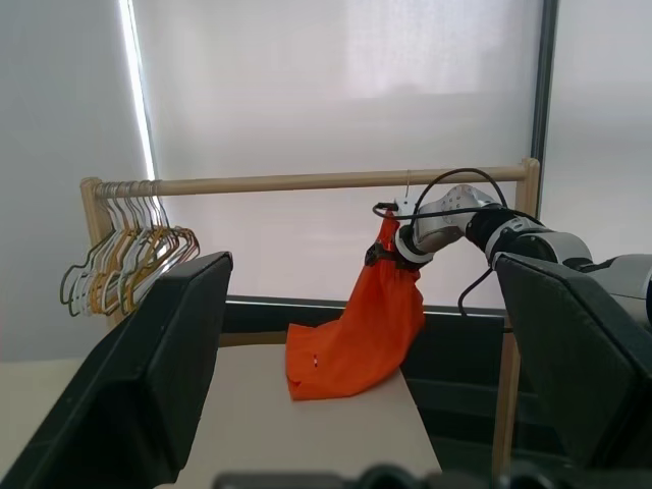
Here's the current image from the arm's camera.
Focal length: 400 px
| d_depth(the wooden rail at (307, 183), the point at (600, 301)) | 60.7 cm |
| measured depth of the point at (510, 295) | 10.1 cm |
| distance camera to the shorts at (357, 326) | 65.7 cm |
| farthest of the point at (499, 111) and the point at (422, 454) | The point at (499, 111) |
